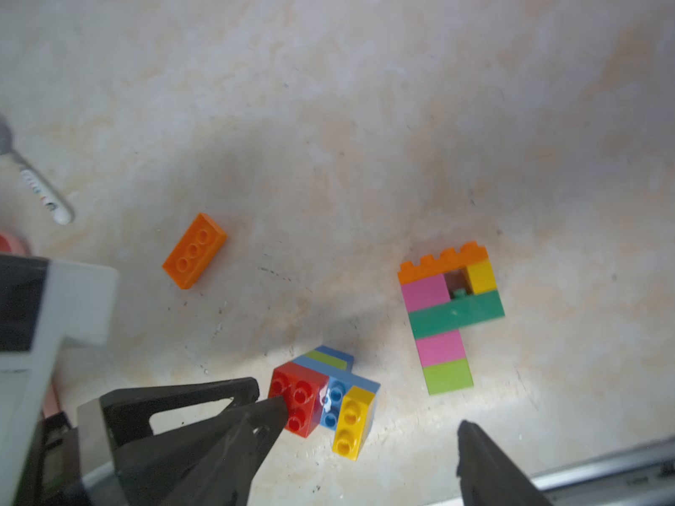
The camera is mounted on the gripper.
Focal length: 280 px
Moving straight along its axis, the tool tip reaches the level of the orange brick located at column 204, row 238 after 0.19 meters.
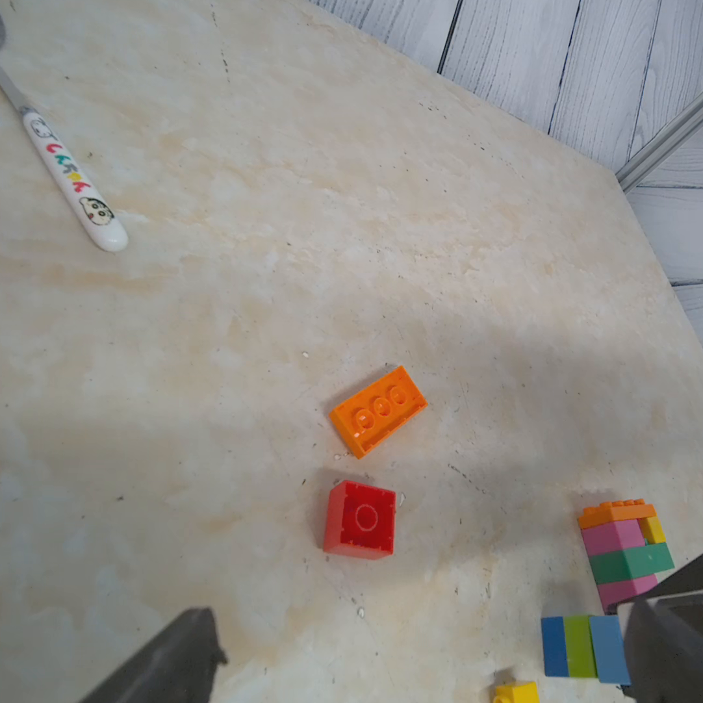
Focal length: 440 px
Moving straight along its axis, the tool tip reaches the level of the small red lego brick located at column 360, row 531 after 0.10 meters.
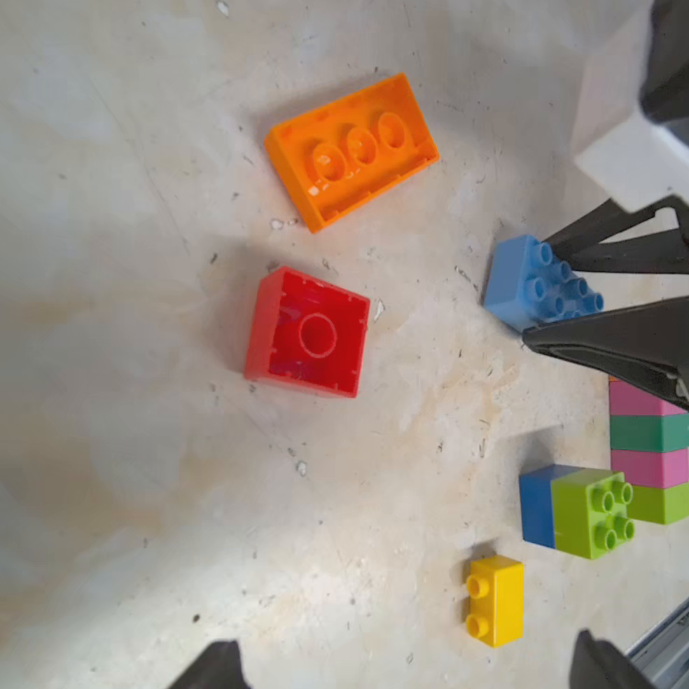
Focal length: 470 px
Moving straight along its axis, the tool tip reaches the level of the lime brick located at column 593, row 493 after 0.10 meters.
